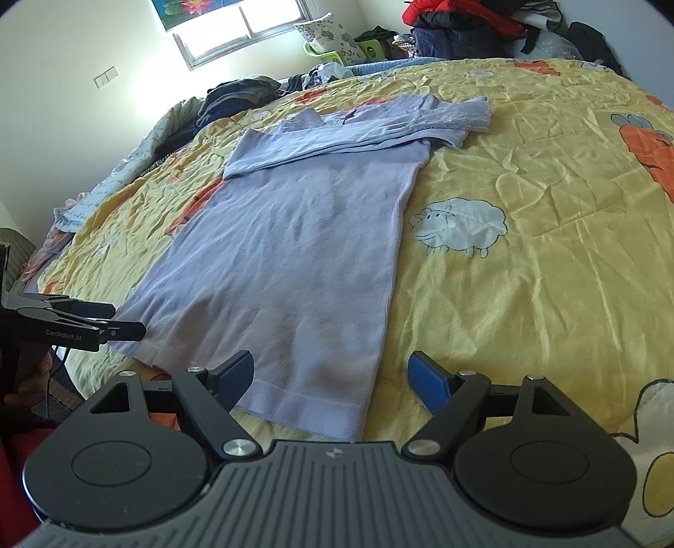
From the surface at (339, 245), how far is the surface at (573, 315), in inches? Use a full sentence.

A straight line from the surface at (339, 245) to the surface at (573, 315) would be 6.6 in long.

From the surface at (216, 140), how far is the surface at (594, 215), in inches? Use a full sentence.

Going straight from the surface at (216, 140) to the surface at (594, 215) covers 31.0 in.

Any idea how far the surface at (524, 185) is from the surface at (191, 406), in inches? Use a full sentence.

The actual distance between the surface at (524, 185) and the surface at (191, 406) is close to 10.5 in.

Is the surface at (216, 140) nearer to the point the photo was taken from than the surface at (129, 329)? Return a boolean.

false

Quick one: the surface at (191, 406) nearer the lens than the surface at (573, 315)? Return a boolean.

true

